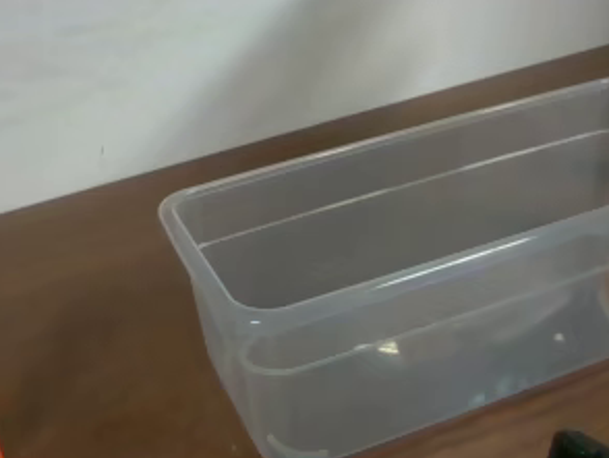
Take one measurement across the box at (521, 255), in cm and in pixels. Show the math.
True size ≈ 15.7 cm
Edge pixels: (474, 113), (561, 374)
Size in the image = √((561 - 474)² + (374 - 113)²) = 275 px
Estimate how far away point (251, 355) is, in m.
0.273
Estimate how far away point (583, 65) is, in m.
0.780
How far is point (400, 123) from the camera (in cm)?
70.2
